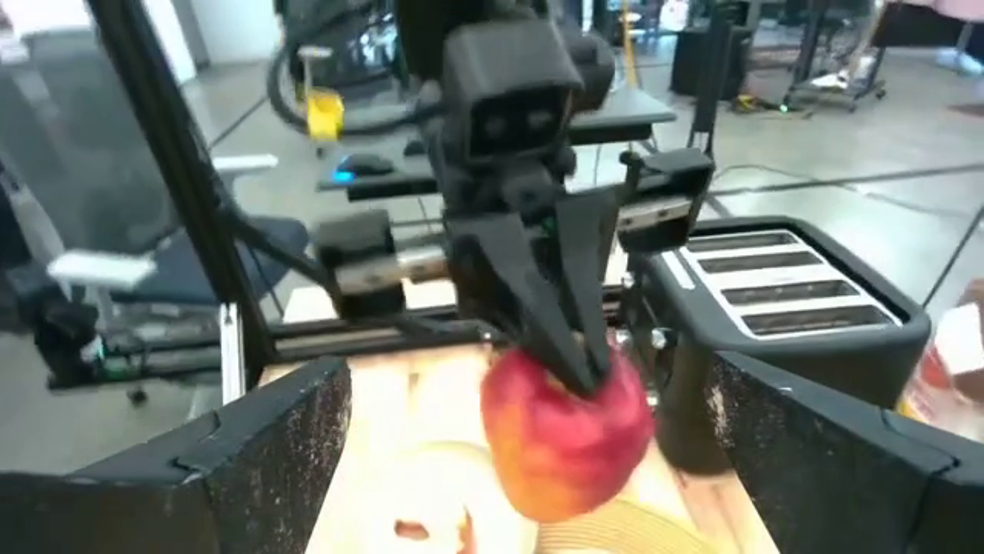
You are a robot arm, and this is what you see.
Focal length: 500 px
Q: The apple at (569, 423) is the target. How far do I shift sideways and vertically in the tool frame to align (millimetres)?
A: Right 21 mm and down 61 mm.
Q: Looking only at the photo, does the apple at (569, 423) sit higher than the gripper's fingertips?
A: No.
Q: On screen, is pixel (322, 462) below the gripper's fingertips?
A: Yes.
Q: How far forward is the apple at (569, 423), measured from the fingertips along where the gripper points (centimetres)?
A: 6.2 cm.
